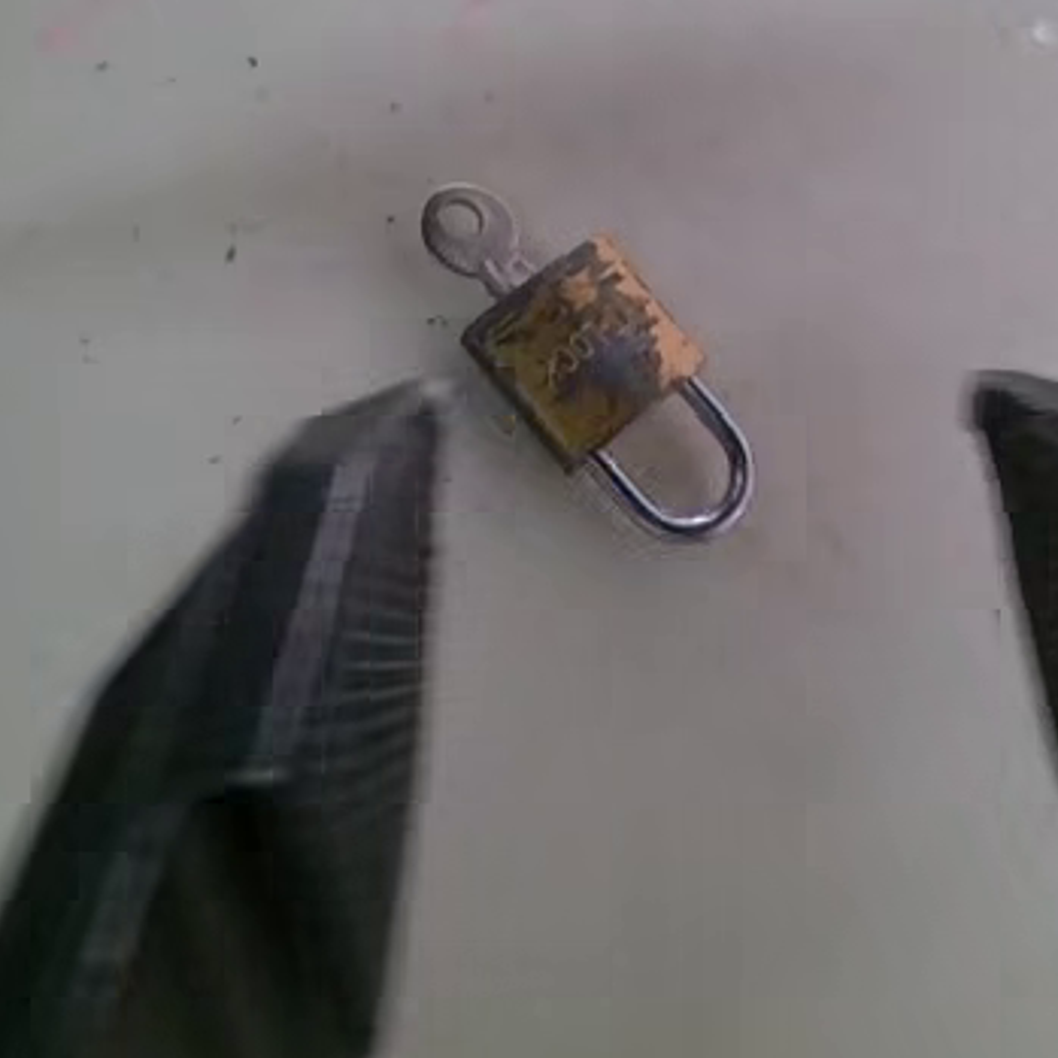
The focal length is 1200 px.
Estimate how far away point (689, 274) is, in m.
0.166
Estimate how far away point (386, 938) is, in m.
0.074
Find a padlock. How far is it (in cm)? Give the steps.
Position in the image: (574, 338)
Edge pixels: (452, 186), (726, 526)
Span in the image = √((726 − 452)² + (526 − 186)²) = 437 px
Real span ≈ 5.8 cm
Depth = focal length × real span ÷ span in the image = 1200 × 5.8 ÷ 437 = 15.9 cm
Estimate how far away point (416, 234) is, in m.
0.158
